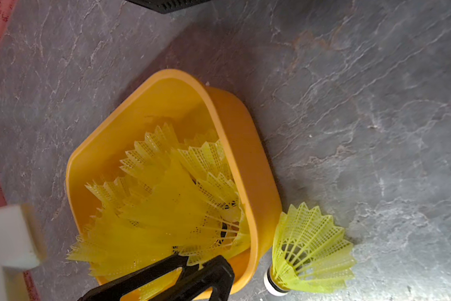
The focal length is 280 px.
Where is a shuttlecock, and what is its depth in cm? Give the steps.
Position in the image: (313, 259)
Endpoints: (273, 245), (354, 264)
Size in the image = sqrt((354 - 273)**2 + (264 - 245)**2) = 83 px
Physical size ~ 6.6 cm
Distance = focal length * physical size / size in the image = 280 * 6.6 / 83 = 22.3 cm
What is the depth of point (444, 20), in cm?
16.3
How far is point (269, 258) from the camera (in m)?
0.27
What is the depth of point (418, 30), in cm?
17.0
